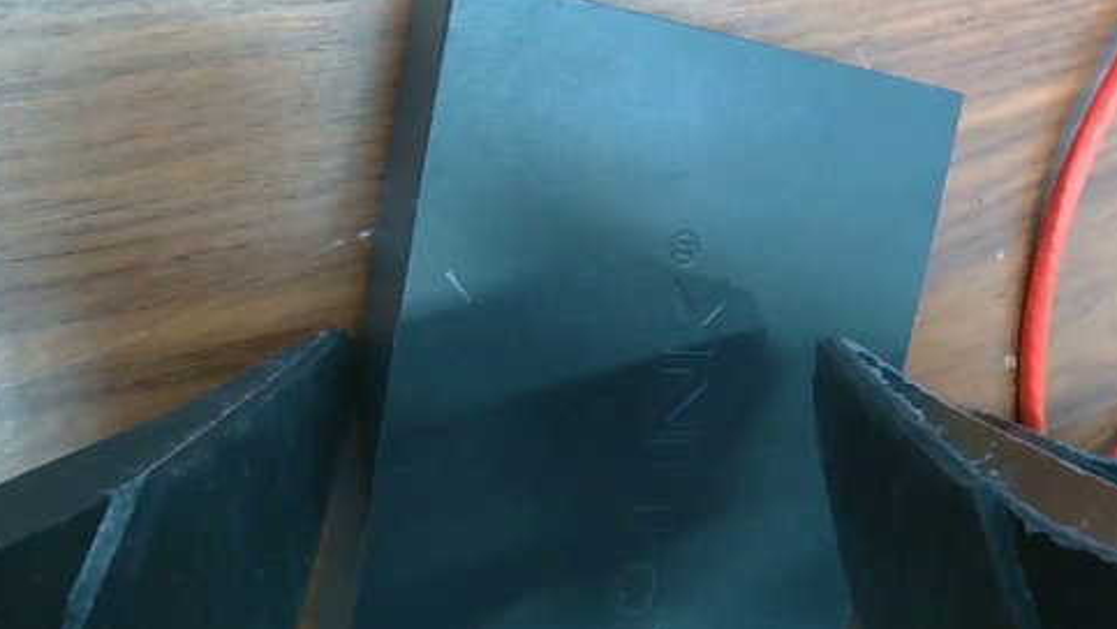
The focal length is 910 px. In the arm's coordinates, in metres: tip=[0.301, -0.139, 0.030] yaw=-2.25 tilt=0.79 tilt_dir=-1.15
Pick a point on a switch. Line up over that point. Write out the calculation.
Switch: at (641, 246)
Spot straight below the gripper: (580, 355)
Offset right in the image ≈ 0.007 m
Offset up in the image ≈ 0.020 m
Image right, in the arm's axes = (cos(yaw), sin(yaw)) = (cos(-2.25), sin(-2.25)) = (-0.628, -0.778)
Image up, in the arm's axes = (-sin(yaw), cos(yaw)) = (0.778, -0.628)
Move = offset right * image right + offset up * image up = 0.007 * (-0.628, -0.778) + 0.020 * (0.778, -0.628) = (0.011, -0.018) m
Goal = tip + move = (0.301, -0.139) + (0.011, -0.018) = (0.312, -0.157) m
Length of the move = sqrt(0.011^2 + (-0.018)^2) = 0.021 m
Lined up before moving (within 0.02 m)? 0.021 >= 0.02, so no
